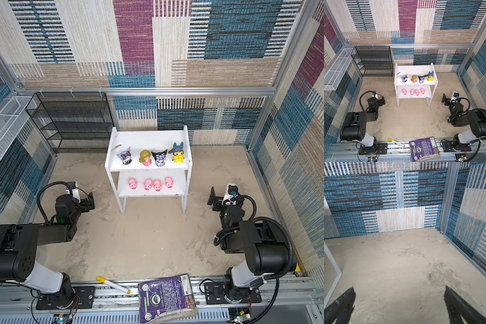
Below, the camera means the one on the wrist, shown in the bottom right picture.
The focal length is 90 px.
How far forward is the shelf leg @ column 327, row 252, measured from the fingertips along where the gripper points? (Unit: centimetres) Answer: About 13.2 centimetres.
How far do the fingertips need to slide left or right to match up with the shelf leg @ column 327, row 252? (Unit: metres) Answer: That's 0.177 metres to the left.
